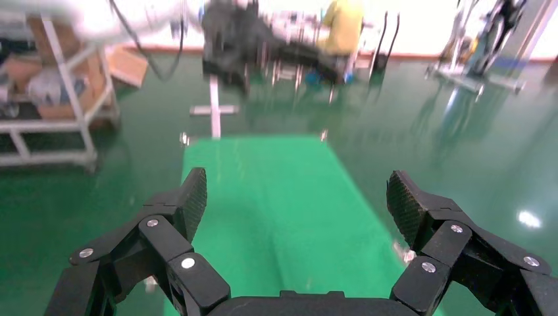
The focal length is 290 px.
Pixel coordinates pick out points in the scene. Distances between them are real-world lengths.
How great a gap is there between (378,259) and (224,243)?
41.4cm

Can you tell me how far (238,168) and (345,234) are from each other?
0.482 meters

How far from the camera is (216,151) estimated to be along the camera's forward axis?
119.7 cm

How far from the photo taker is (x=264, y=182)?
3.373ft

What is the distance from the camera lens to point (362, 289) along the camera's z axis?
0.676 m

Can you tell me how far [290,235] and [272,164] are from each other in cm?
37.1

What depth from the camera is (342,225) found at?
860mm

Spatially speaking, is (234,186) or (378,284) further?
(234,186)

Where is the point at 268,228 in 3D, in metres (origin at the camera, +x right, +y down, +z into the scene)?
(-0.035, 0.198, 0.844)

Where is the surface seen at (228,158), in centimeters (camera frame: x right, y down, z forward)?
(-21.2, -0.9, 115.5)

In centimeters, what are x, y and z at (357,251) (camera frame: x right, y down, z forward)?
(20.8, 24.4, 77.7)

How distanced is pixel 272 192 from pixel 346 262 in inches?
13.74

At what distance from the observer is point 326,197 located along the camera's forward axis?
968 mm

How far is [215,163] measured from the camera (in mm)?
1121

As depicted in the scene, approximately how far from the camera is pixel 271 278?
704 millimetres

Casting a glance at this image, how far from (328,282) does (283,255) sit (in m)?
0.133

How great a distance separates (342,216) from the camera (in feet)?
2.915

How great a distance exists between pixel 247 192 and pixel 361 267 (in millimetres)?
440

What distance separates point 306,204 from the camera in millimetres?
937
